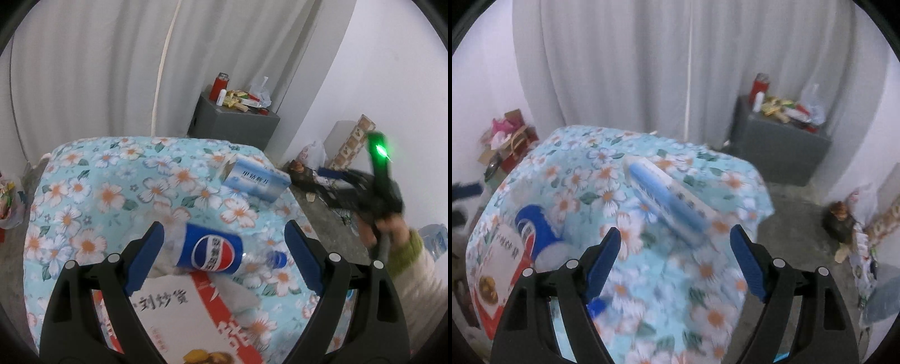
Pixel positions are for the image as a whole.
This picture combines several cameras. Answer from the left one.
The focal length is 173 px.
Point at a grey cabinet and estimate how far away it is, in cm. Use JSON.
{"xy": [233, 123], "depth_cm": 100.2}
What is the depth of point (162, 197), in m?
0.30
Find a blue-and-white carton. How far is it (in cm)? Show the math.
Location: (256, 182)
Edges: (248, 193), (259, 162)
Span in the image = sqrt((259 - 248)^2 + (193 - 162)^2) = 33 px
Actual span ≈ 7.1 cm
Depth = focal length * actual span / span in the image = 173 * 7.1 / 33 = 37.2 cm
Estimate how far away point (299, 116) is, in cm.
118.0
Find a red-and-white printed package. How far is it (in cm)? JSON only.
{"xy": [173, 316], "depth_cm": 14.2}
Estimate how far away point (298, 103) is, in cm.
116.5
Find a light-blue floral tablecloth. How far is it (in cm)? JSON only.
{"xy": [92, 179], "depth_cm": 26.6}
